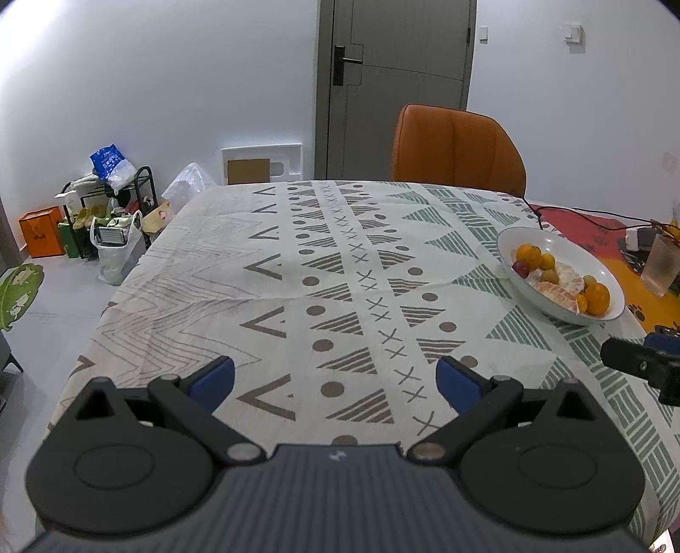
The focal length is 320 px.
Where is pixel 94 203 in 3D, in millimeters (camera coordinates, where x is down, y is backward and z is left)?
(-502, -1495, 1514)

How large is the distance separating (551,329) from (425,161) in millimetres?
640

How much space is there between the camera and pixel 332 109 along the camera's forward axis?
1.543 metres

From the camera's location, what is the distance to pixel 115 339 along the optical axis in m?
0.254

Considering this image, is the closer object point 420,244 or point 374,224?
point 420,244

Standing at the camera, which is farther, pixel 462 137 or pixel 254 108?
pixel 254 108

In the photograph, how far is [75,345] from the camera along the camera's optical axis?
1078 mm

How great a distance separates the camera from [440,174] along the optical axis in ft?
2.792

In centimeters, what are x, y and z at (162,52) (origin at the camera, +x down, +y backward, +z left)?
(-126.1, -117.1, 95.1)

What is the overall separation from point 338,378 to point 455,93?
188.4 cm

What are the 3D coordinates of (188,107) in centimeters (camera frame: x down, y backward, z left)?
(-97.4, -140.7, 81.9)

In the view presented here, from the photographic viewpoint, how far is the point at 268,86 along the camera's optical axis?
55.84 inches

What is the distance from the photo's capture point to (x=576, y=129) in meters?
0.820

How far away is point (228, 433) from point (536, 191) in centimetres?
145.5

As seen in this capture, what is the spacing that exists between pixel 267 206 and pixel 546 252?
0.451 metres

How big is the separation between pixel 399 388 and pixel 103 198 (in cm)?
203.2

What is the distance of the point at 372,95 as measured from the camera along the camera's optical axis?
4.956 ft

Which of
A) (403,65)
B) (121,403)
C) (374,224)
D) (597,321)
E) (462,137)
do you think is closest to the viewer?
(121,403)

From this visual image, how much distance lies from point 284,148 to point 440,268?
4.948ft

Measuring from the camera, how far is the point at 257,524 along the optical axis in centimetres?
3.9

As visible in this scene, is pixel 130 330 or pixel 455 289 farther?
pixel 455 289

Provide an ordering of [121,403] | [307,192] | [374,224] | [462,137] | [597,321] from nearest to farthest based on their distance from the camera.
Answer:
[121,403], [597,321], [374,224], [307,192], [462,137]

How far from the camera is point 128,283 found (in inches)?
12.81
